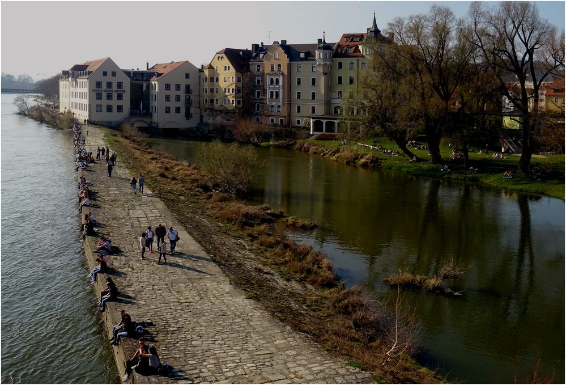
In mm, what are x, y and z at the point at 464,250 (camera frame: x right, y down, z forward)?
(8731, 2774, 27516)

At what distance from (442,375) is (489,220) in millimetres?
20209

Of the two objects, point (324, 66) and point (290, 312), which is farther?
point (324, 66)

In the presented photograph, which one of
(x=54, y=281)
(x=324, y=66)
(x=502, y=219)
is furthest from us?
(x=324, y=66)

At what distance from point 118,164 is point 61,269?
26.0m

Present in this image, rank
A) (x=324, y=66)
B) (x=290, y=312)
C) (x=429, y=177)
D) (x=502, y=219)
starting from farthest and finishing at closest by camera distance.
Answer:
(x=324, y=66) → (x=429, y=177) → (x=502, y=219) → (x=290, y=312)

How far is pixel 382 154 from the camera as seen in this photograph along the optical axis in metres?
58.8

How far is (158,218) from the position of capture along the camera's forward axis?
1144 inches

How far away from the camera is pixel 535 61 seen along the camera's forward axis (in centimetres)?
4553

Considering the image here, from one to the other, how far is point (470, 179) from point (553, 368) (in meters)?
33.3

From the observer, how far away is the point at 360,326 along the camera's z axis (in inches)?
693

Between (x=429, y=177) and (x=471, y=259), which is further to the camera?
(x=429, y=177)

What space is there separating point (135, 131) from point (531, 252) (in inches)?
2300

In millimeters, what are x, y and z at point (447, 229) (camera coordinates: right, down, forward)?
(9101, 2033, 31641)

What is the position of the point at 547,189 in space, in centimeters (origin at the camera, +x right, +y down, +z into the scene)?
(1976, -25, 4291)

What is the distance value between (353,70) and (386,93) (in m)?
22.2

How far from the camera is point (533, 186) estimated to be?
43.7 m

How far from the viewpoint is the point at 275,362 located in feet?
46.4

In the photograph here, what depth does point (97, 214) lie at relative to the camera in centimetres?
2909

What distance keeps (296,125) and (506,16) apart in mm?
36747

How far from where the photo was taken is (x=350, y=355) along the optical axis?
14.8 m

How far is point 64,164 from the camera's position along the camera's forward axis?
165 feet

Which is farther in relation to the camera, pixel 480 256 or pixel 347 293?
pixel 480 256
